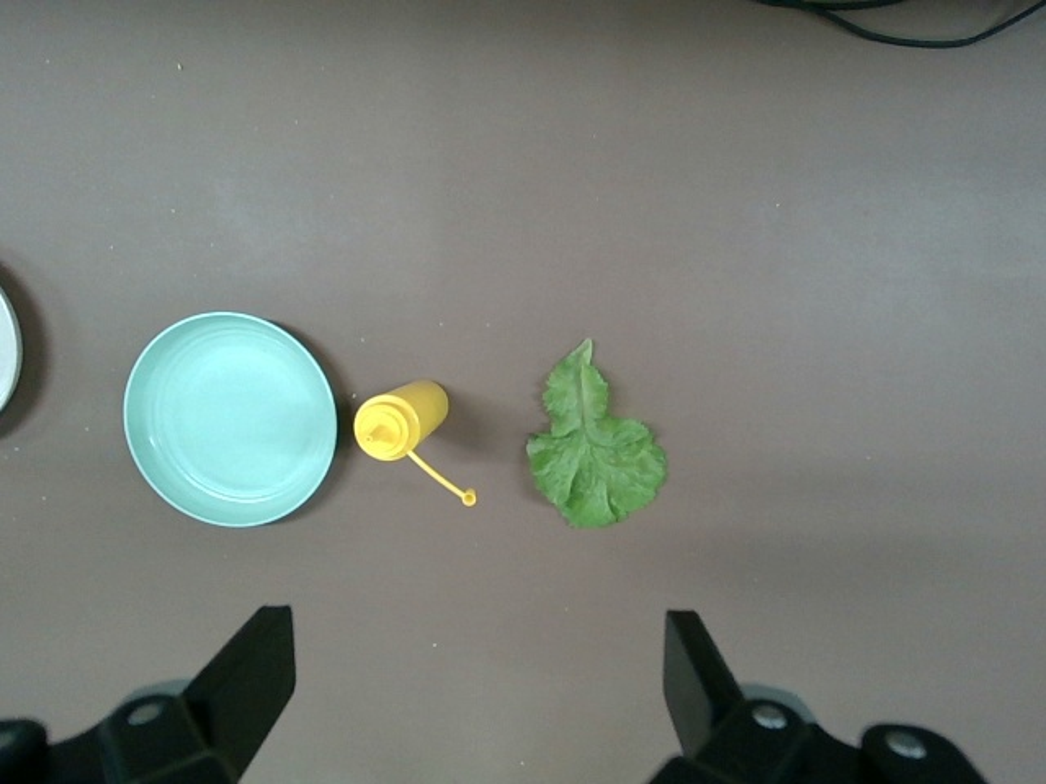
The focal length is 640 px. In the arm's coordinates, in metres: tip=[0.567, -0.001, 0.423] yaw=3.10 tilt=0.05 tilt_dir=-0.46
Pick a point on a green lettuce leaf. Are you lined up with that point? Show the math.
Green lettuce leaf: at (595, 454)
Where the gripper would land: (532, 415)
Gap right in the picture ≈ 0.057 m
Gap up in the picture ≈ -0.035 m
Picture right, in the arm's axes = (cos(yaw), sin(yaw)) = (cos(3.10), sin(3.10)) = (-0.999, 0.042)
Picture up, in the arm's axes = (-sin(yaw), cos(yaw)) = (-0.042, -0.999)
Move = gap right * picture right + gap up * picture up = 0.057 * (-0.999, 0.042) + (-0.035) * (-0.042, -0.999) = (-0.055, 0.037) m
Goal = tip + move = (0.567, -0.001) + (-0.055, 0.037) = (0.512, 0.036) m
Distance to move = sqrt((-0.055)^2 + 0.037^2) = 0.066 m
Lined up (within 0.02 m)? 0.066 >= 0.02, so no
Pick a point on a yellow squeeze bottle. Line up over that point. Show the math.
Yellow squeeze bottle: at (402, 422)
Where the gripper would land: (532, 415)
Gap right in the picture ≈ -0.085 m
Gap up in the picture ≈ 0.015 m
Picture right, in the arm's axes = (cos(yaw), sin(yaw)) = (cos(3.10), sin(3.10)) = (-0.999, 0.042)
Picture up, in the arm's axes = (-sin(yaw), cos(yaw)) = (-0.042, -0.999)
Move = gap right * picture right + gap up * picture up = -0.085 * (-0.999, 0.042) + 0.015 * (-0.042, -0.999) = (0.084, -0.019) m
Goal = tip + move = (0.567, -0.001) + (0.084, -0.019) = (0.651, -0.020) m
Distance to move = sqrt(0.084^2 + (-0.019)^2) = 0.086 m
Lined up to begin with (within 0.02 m)? 0.086 >= 0.02, so no
